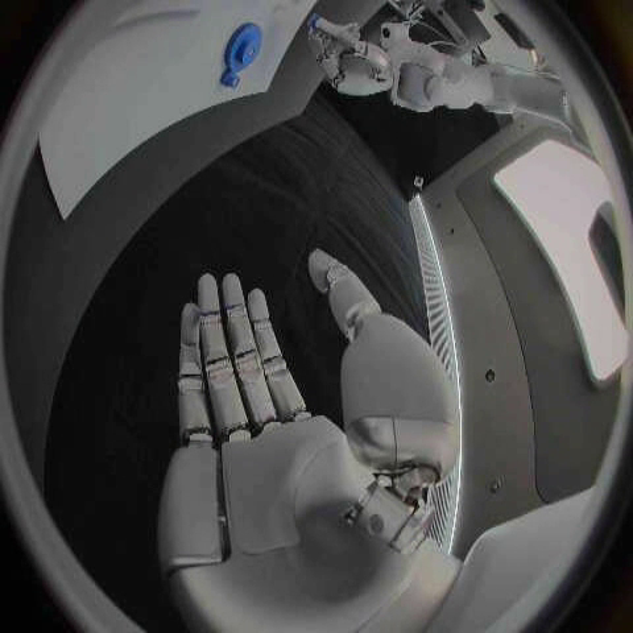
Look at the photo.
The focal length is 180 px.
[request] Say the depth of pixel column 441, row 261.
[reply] 1626 millimeters
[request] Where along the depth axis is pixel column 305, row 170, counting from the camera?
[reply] 947 millimeters
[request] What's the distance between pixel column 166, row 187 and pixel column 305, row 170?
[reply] 949 millimeters
